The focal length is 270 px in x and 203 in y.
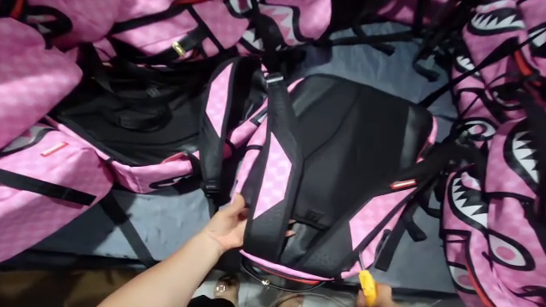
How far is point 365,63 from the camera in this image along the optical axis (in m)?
0.872

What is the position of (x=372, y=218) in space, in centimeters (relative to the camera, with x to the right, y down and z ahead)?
(17.0, 14.4, 44.8)

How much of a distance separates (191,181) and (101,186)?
175mm

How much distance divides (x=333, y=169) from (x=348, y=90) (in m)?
0.194

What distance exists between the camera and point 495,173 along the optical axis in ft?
1.665

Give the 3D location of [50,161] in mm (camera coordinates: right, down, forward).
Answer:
(-342, 16, 421)

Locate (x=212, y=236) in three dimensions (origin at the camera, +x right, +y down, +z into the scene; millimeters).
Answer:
(-97, 171, 400)

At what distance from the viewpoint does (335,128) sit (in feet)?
1.680

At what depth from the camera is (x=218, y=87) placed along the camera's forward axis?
0.602 metres

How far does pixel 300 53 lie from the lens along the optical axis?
835mm

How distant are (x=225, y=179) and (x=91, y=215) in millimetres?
322

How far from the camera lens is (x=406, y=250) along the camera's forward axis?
0.554m

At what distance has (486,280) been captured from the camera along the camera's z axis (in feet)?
1.422

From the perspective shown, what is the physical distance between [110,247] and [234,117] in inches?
17.85

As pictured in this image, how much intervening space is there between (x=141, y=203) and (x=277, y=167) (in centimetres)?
34.5

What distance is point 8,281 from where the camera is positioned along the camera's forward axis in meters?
0.491

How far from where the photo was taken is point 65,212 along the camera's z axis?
46.5 cm

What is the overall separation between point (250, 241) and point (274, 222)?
0.057m
